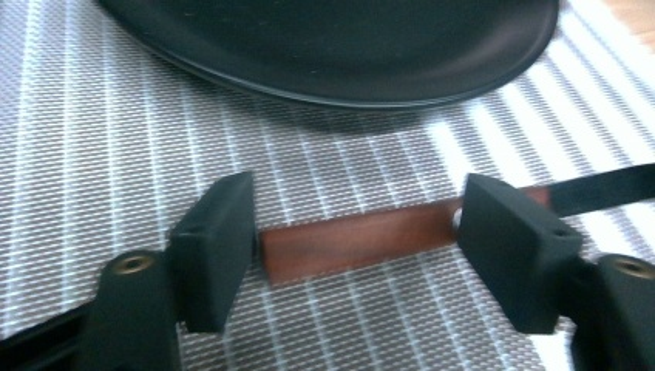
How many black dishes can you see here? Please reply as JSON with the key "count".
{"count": 1}
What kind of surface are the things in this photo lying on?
They are on a grey and white striped woven mat.
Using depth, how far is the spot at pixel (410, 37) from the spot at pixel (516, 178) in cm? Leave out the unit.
7.4
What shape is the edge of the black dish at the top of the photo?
The edge of the black dish is smoothly curved.
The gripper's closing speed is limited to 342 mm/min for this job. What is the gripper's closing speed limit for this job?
The gripper's closing speed is limited to 342 mm/min.
